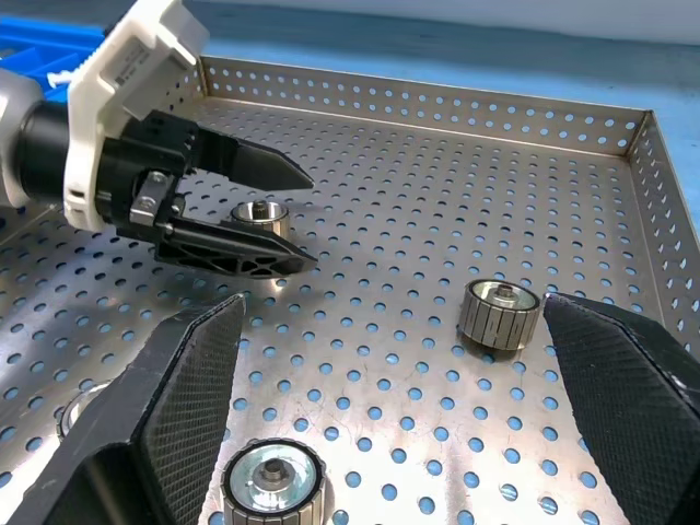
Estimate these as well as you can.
- I need the width of the metal roller @ (499, 311). Answer in cm. Answer in a sentence.
- The metal roller @ (499, 311) measures 3.4cm across.
- Depth of the metal roller @ (499, 311) from the viewer in cm? Answer in a sentence.
- From the lens, the metal roller @ (499, 311) is about 20.4cm away.
